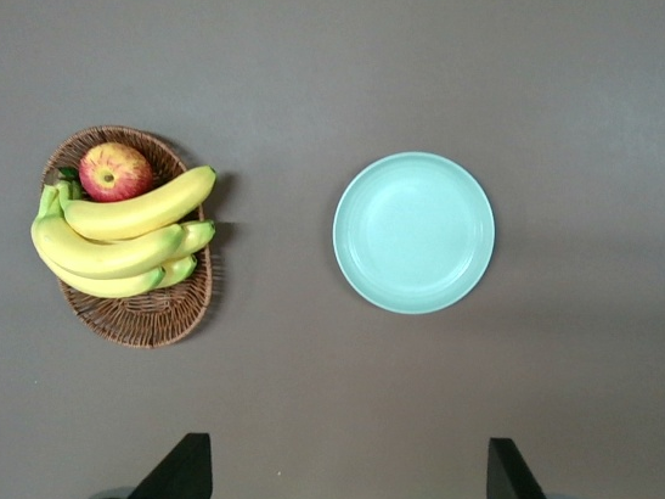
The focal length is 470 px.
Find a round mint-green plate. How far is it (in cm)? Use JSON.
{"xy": [415, 220], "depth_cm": 59.5}
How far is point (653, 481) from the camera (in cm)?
67.5
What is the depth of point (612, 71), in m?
0.551
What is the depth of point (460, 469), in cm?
68.1
